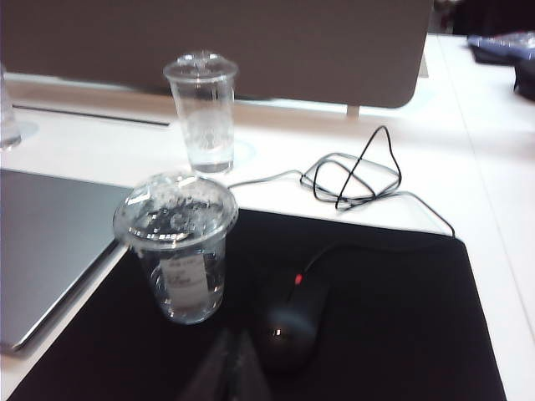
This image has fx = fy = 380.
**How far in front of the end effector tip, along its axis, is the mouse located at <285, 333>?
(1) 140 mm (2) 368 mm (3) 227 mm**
1

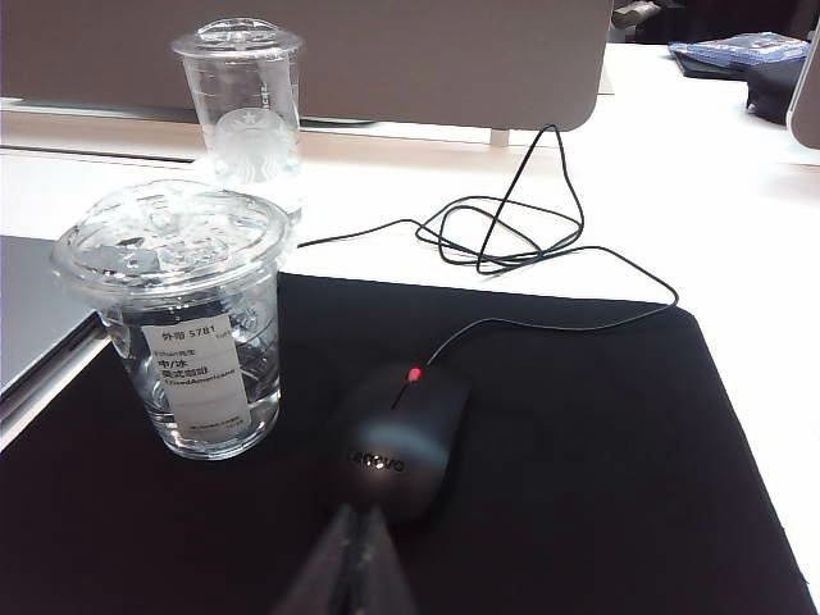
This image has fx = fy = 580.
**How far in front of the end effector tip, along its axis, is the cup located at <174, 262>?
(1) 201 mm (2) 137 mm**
2

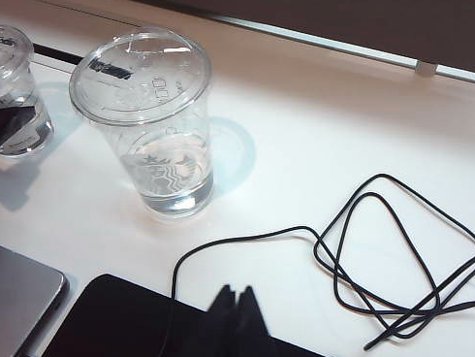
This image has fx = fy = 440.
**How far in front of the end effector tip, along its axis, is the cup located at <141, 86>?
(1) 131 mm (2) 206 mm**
2

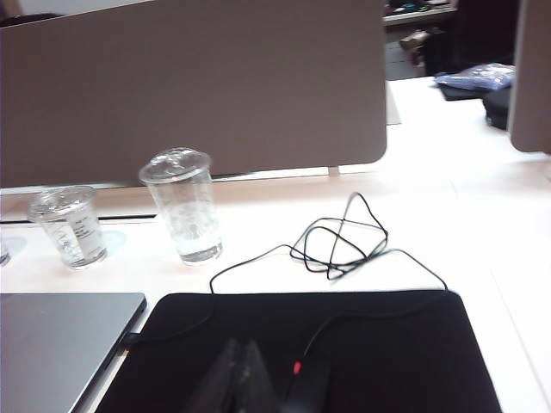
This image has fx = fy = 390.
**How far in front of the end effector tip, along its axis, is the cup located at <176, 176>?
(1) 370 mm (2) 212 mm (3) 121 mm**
1

